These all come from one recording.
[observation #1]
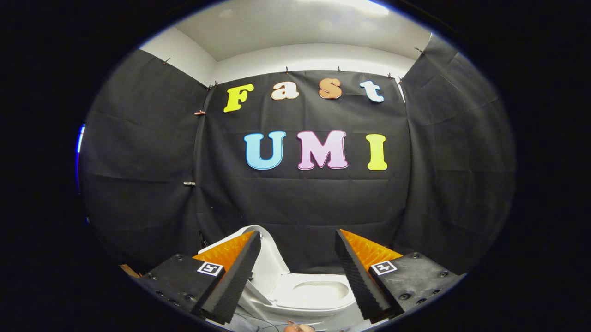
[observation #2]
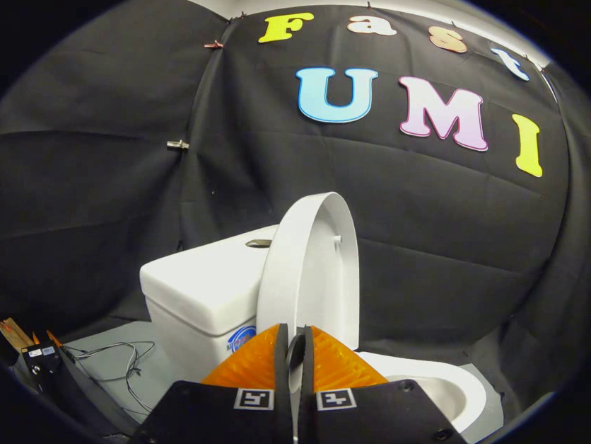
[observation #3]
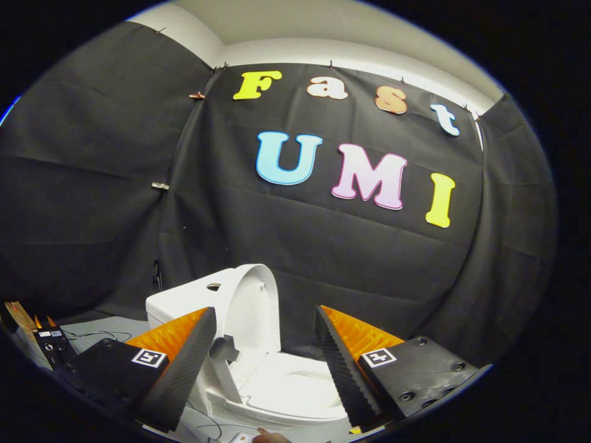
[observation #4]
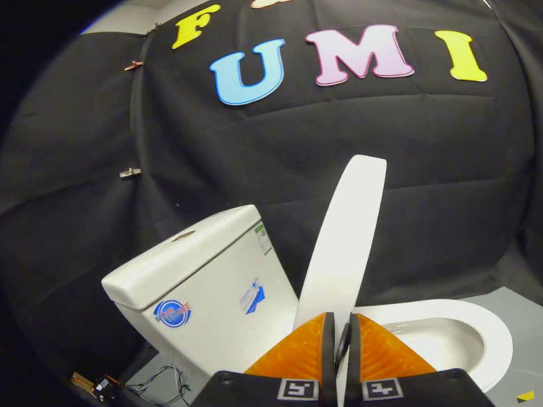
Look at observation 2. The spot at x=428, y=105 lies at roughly 24.9 in from the camera.
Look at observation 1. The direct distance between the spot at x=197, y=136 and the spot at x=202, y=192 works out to 22.6 in.
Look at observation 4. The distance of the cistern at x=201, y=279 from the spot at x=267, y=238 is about 8.3 in.
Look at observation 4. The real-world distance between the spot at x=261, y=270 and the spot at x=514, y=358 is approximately 28.3 in.
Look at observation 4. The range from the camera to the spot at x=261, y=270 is 16.6 in.
